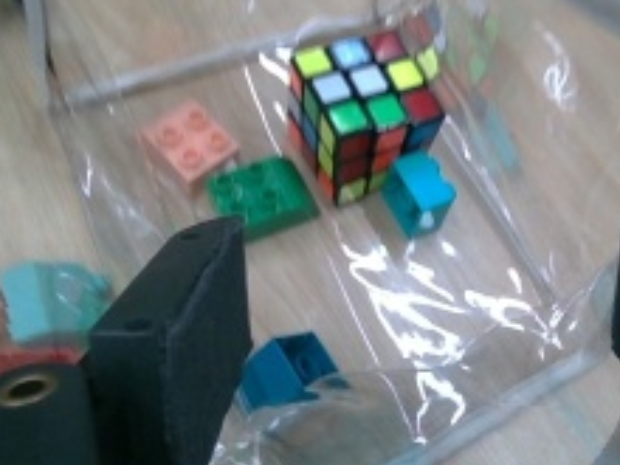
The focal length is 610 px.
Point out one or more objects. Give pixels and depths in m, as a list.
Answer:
- pale pink brick [184,147]: 0.304 m
- flat green brick [266,195]: 0.295 m
- small light blue brick [424,195]: 0.289 m
- darker blue brick [286,373]: 0.248 m

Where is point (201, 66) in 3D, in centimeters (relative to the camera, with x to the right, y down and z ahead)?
(-6.0, -9.3, 34.9)

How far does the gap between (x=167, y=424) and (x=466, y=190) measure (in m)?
0.281

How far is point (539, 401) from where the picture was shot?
27.9 centimetres

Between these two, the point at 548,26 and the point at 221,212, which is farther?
the point at 548,26

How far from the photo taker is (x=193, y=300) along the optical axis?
7.7cm

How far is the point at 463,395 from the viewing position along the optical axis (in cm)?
27.7

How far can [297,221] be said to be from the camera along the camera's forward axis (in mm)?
307

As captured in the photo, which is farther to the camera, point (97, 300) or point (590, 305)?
point (590, 305)

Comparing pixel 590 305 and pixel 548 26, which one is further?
pixel 548 26

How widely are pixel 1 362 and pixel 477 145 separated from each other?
25.3cm

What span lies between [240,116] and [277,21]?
7.8cm

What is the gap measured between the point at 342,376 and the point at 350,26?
8.57 inches

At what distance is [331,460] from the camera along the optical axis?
10.33 inches

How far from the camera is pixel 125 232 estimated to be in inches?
11.99

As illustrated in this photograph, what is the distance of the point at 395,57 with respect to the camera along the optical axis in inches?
11.42

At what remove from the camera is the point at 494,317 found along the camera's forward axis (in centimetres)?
29.7

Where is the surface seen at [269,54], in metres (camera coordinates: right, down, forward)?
(-0.023, -0.104, 0.360)
